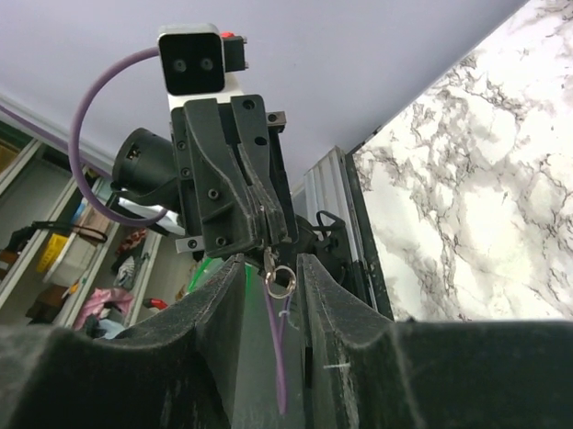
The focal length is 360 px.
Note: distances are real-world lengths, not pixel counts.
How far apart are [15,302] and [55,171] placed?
100.8cm

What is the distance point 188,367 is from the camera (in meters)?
0.070

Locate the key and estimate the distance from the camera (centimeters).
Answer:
[270, 259], 16.4 centimeters

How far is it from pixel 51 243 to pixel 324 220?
1.958 meters

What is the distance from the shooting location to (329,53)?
0.585 metres

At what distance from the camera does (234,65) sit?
0.843ft

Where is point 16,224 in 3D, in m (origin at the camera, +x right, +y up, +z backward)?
(-1.585, -0.060, -2.089)

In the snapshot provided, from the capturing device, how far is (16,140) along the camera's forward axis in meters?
2.288

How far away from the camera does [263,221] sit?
0.515ft

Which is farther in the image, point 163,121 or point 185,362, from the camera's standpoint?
point 163,121

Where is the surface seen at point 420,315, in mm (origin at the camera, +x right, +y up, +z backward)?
(146, -110, -389)

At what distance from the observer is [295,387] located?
483mm

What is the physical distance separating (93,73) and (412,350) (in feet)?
2.291

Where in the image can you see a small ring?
(281,283)

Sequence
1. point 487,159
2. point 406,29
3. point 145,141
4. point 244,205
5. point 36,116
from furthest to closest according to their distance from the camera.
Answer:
point 36,116
point 406,29
point 487,159
point 145,141
point 244,205

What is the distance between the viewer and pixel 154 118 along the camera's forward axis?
64.8 cm

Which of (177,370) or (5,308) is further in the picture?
(5,308)

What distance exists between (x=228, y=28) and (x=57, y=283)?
2046mm

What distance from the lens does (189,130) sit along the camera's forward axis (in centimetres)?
22.5
